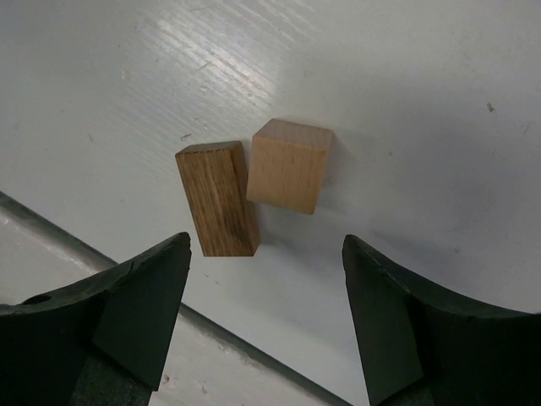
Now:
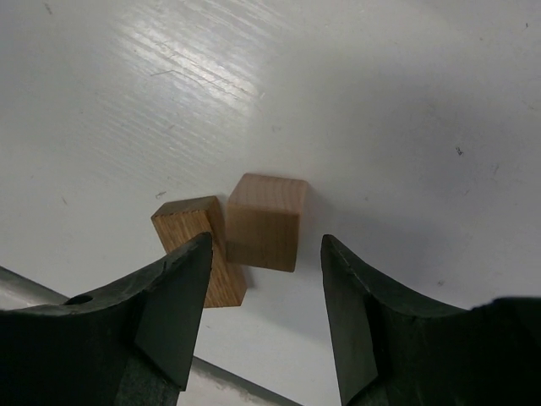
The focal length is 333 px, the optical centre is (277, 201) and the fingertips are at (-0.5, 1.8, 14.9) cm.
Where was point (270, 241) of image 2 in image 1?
[293, 179]
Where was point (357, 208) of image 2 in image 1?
[381, 161]
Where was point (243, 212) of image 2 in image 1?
[269, 146]
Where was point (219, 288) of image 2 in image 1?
[234, 234]
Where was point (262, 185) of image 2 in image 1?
[289, 128]
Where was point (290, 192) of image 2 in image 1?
[316, 136]
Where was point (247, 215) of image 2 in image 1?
[273, 149]
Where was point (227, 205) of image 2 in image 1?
[253, 142]
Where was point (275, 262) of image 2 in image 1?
[296, 202]
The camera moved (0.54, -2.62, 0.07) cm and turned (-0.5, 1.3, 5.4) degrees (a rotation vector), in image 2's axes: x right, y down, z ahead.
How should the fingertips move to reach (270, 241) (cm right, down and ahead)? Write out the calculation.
Match in image 1: (293, 179)
Lens distortion: small
With the camera's turn undone = (293, 179) rotated by (0.5, -1.3, -5.4) degrees = (283, 175)
Shift in y = 175 − 241 = -66 px
Pixels from centre = 175 − 201 = -26 px
Depth = (focal length × move down − pixels from centre × move ahead) / shift = (333 × (-2.62) − (-26) × 0.07) / (-66) = (-872.46 − (-1.82)) / (-66) = -870.64 / (-66) = 13.2 cm
Right of the camera = (x − centre x) × depth / focal length = (270 − 277) × 13.2 / 333 = -0.3 cm
Down from the camera = (y − centre y) × depth / focal length = (241 − 201) × 13.2 / 333 = 1.6 cm
Offset = (right, down, depth) − fingertips = (-0.3, 1.6, 13.2) − (-0.5, 1.8, 14.9) = (0.2, -0.2, -1.7) cm
If I closed now, would that point be between the fingertips? maybe
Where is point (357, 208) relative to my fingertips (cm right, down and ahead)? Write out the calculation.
Match in image 1: (381, 161)
Lens distortion: small
With the camera's turn undone = (381, 161) rotated by (0.5, -1.3, -5.4) degrees = (369, 149)
Shift in y = 149 − 208 = -59 px
Pixels from centre = 149 − 201 = -52 px
Depth = (focal length × move down − pixels from centre × move ahead) / shift = (333 × (-2.62) − (-52) × 0.07) / (-59) = (-872.46 − (-3.64)) / (-59) = -868.82 / (-59) = 14.7 cm
Right of the camera = (x − centre x) × depth / focal length = (357 − 277) × 14.7 / 333 = 3.5 cm
Down from the camera = (y − centre y) × depth / focal length = (208 − 201) × 14.7 / 333 = 0.3 cm
Offset = (right, down, depth) − fingertips = (3.5, 0.3, 14.7) − (-0.5, 1.8, 14.9) = (4.0, -1.5, -0.2) cm
If I closed now, would that point be between the fingertips? maybe
